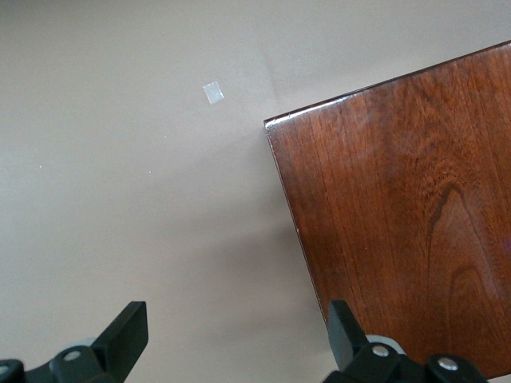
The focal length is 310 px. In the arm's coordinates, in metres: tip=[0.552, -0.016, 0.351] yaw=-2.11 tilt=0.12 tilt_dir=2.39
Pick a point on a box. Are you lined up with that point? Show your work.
Box: at (398, 207)
Going straight down, the gripper lands at: (257, 188)
Offset right in the picture ≈ 0.144 m
Offset up in the picture ≈ 0.018 m (measured parallel to the ground, though from here the point appears below the landing spot)
Picture right, in the arm's axes = (cos(yaw), sin(yaw)) = (cos(-2.11), sin(-2.11)) = (-0.513, -0.858)
Picture up, in the arm's axes = (-sin(yaw), cos(yaw)) = (0.858, -0.513)
Move = offset right * picture right + offset up * picture up = 0.144 * (-0.513, -0.858) + 0.018 * (0.858, -0.513) = (-0.058, -0.133) m
Target = tip + move = (0.552, -0.016) + (-0.058, -0.133) = (0.494, -0.149) m
Length of the move = sqrt((-0.058)^2 + (-0.133)^2) = 0.145 m
Lined up (within 0.02 m)? 0.145 >= 0.02, so no
